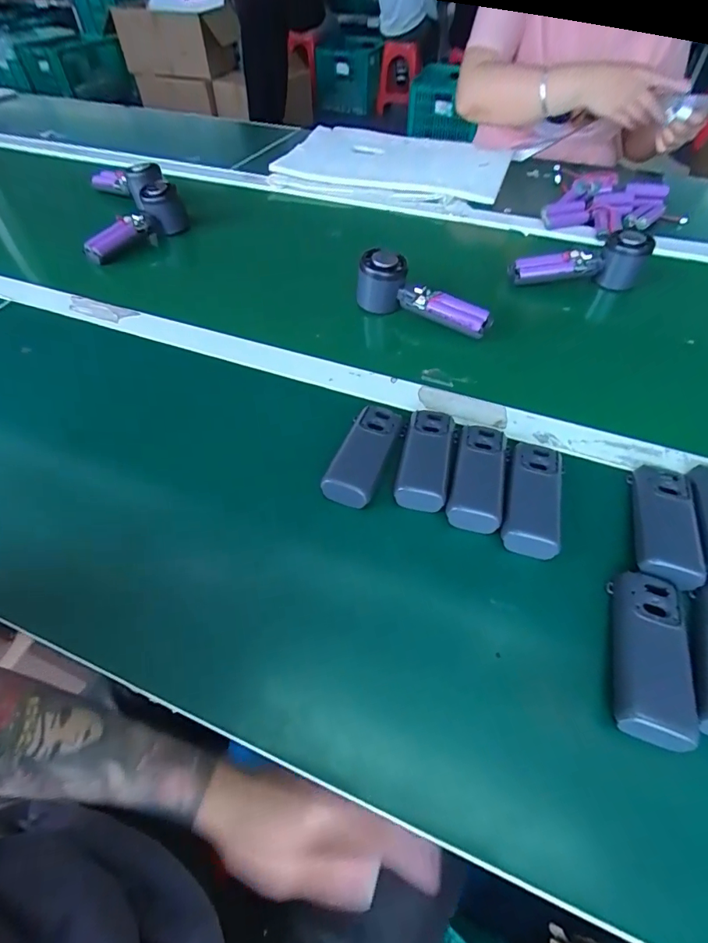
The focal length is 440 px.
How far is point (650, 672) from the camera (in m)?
0.270
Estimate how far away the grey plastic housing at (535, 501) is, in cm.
35.1
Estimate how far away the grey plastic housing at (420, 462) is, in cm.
37.8
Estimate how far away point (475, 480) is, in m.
0.356
